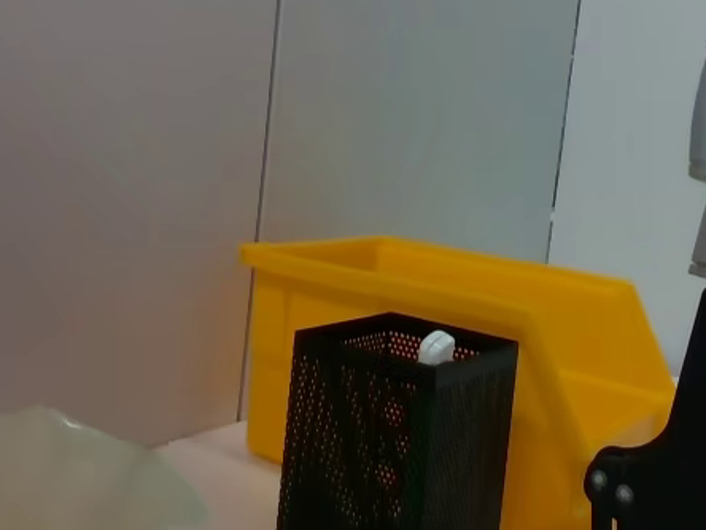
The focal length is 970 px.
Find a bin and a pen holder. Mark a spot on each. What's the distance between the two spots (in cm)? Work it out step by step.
Bin: at (595, 389), depth ≈ 57.1 cm
Pen holder: at (398, 441), depth ≈ 37.9 cm
Offset across the image ≈ 10.4 cm
Depth offset = 57.1 - 37.9 = 19.2 cm
Distance = √(offset across the image² + depth offset²) = √(10.4² + 19.2²) = 21.8 cm
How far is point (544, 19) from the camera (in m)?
0.88
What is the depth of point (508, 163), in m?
0.86
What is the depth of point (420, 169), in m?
0.74
